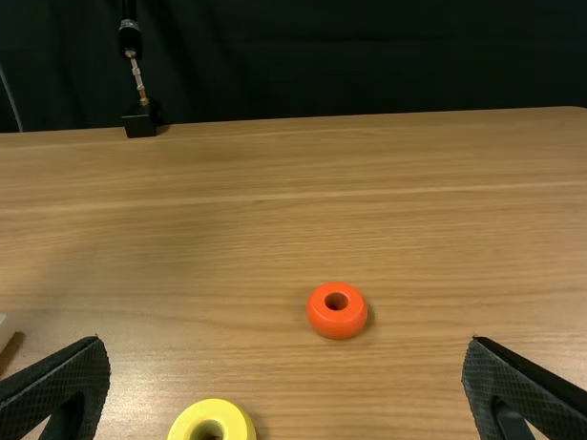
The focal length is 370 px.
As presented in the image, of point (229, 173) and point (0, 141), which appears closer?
point (229, 173)

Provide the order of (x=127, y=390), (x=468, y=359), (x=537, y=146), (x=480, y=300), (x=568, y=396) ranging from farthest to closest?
(x=537, y=146) > (x=480, y=300) > (x=127, y=390) > (x=468, y=359) > (x=568, y=396)

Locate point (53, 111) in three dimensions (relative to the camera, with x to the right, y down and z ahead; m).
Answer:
(-0.473, -0.216, 0.714)

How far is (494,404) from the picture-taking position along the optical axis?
82mm

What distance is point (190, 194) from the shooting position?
429 millimetres

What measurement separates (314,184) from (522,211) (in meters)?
0.22

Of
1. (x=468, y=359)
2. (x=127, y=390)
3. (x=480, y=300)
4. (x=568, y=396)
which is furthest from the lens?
(x=480, y=300)

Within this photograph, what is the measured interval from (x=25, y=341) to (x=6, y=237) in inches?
6.39

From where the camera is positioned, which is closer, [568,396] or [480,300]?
[568,396]

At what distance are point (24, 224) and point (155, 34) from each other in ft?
1.38

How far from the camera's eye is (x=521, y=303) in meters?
0.28

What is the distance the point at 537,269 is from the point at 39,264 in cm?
44.6

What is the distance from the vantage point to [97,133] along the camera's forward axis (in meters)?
0.59

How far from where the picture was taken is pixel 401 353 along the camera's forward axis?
25.4cm

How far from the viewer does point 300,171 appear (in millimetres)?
463

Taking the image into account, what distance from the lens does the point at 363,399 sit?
229 millimetres

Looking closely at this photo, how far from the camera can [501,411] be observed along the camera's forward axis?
3.23 inches

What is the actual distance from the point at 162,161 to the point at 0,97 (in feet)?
1.45

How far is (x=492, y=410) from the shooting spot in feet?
0.27

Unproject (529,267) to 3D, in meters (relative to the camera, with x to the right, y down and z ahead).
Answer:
(0.200, 0.041, 0.316)

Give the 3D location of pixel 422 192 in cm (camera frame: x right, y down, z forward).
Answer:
(14.3, -3.1, 41.4)

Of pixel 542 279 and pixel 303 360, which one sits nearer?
pixel 303 360

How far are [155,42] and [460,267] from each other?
624 mm
